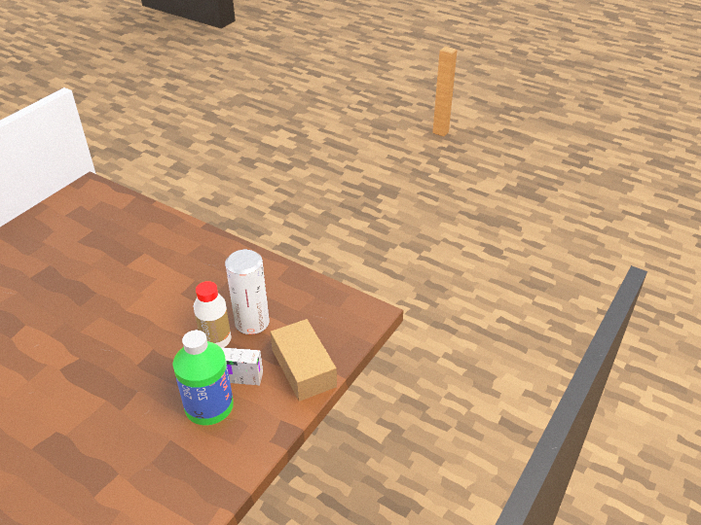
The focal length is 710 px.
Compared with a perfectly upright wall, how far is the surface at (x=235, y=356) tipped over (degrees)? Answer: 88°
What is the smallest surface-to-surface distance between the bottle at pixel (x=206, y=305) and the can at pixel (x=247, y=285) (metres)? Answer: 0.01m
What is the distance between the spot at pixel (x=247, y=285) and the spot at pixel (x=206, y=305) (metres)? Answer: 0.07m
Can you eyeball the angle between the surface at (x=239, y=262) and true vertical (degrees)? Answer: 90°
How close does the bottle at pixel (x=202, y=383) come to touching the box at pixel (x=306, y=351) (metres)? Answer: 0.08m
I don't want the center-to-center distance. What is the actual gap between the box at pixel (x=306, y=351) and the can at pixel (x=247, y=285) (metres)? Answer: 0.04m
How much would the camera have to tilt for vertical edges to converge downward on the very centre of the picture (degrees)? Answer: 48°
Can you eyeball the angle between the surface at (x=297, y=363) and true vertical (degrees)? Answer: 90°
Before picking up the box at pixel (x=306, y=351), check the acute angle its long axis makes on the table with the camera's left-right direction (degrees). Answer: 65°
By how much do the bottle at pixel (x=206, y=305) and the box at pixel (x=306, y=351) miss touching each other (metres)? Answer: 0.07m
